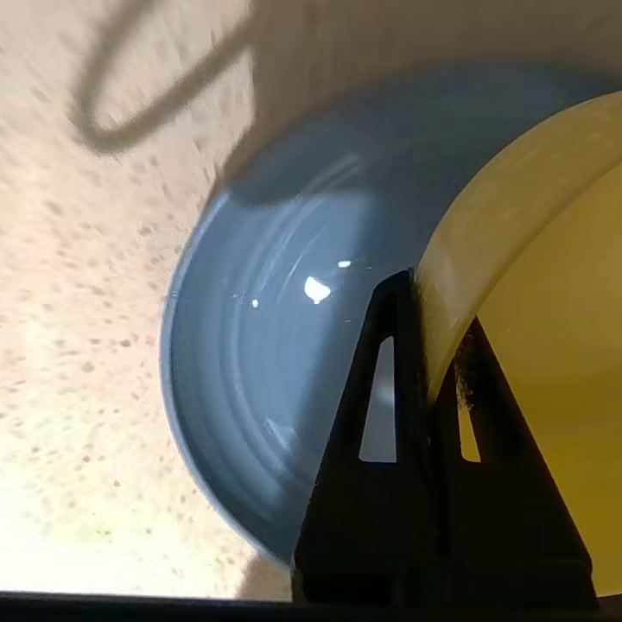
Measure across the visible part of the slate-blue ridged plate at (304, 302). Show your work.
Actual size ≈ 15.6 cm
Edge pixels: (190, 469), (466, 67)
Size in the image = √((466 − 190)² + (469 − 67)²) = 488 px
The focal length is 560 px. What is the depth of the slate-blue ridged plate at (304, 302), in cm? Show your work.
Distance = focal length × actual size / size in the image = 560 × 15.6 / 488 = 17.9 cm
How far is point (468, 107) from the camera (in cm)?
16.3
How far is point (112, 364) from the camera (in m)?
0.21
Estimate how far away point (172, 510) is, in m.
0.24
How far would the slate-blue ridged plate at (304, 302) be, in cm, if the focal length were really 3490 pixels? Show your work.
Distance = focal length × actual size / size in the image = 3490 × 15.6 / 488 = 111.6 cm
